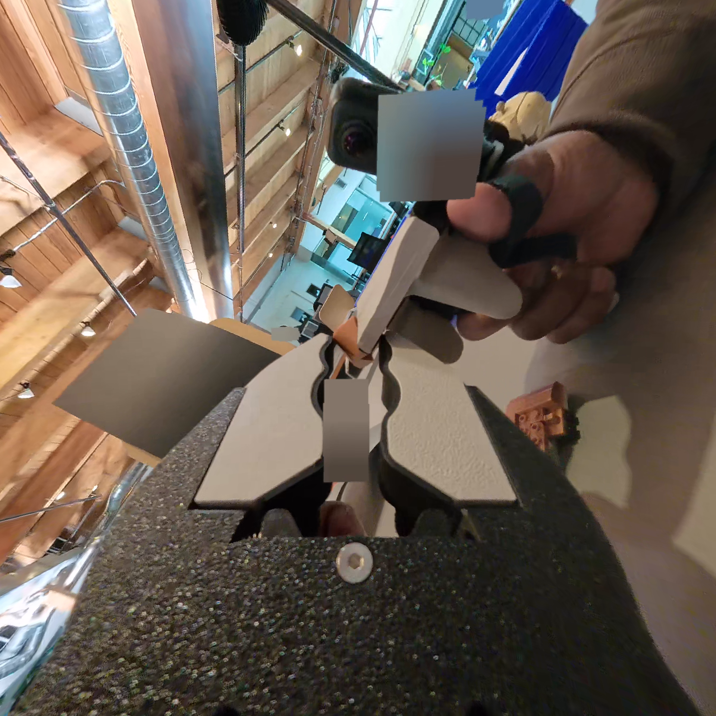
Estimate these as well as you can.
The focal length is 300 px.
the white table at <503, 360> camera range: 0.246 meters
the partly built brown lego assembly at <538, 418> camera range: 0.167 meters
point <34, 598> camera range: 4.515 meters
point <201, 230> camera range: 3.537 meters
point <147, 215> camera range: 2.586 meters
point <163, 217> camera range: 2.672 meters
